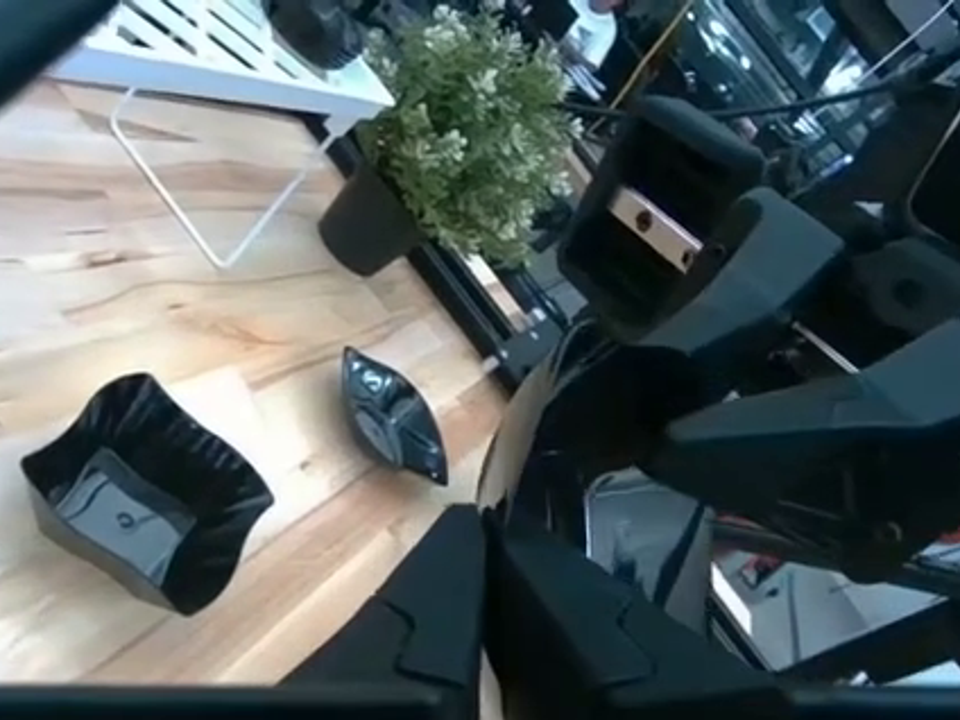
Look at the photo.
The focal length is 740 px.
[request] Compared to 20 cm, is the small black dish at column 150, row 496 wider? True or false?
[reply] false
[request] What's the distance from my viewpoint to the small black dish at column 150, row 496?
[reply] 336 mm, roughly.
